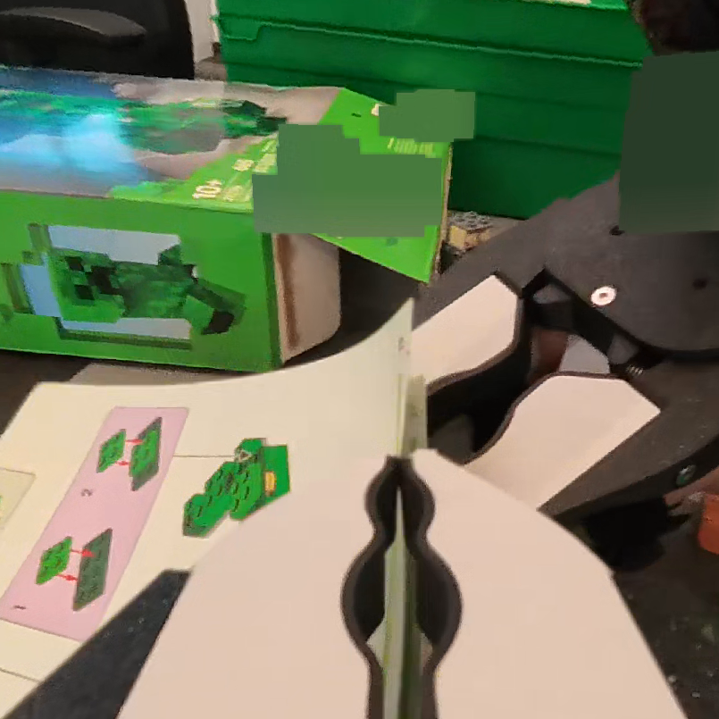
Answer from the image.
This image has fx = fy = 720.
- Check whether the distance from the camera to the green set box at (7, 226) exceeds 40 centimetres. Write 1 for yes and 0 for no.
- 0
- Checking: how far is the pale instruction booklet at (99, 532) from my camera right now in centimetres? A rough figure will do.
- 24 centimetres
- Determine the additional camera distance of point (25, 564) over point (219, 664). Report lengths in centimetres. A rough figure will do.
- 16 centimetres
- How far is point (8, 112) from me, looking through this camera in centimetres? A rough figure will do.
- 41 centimetres
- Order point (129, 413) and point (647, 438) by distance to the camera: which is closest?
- point (647, 438)
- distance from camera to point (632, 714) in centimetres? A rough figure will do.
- 7 centimetres
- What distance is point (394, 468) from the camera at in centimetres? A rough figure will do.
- 12 centimetres
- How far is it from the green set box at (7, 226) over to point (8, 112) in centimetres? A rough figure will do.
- 12 centimetres
